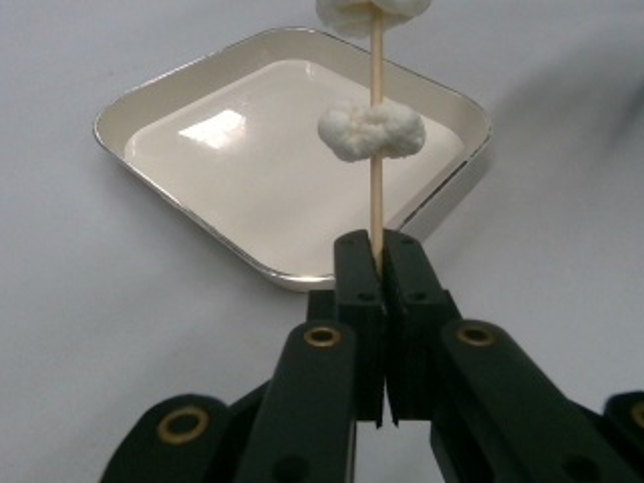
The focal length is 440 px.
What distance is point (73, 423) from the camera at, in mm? roughly 134 millimeters
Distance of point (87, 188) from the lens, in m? roughly 0.199 meters
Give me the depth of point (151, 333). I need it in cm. roughly 15.5 centimeters
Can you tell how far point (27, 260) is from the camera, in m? roughly 0.172 meters
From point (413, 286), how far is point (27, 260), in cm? roughly 16.0 centimeters
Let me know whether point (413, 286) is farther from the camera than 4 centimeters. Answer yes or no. yes
